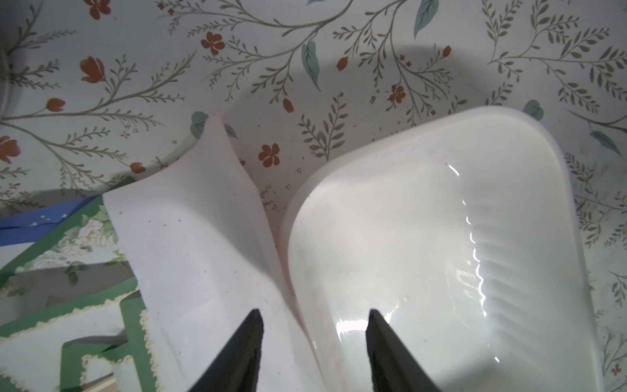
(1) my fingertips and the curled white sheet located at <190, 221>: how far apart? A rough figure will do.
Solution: about 0.12 m
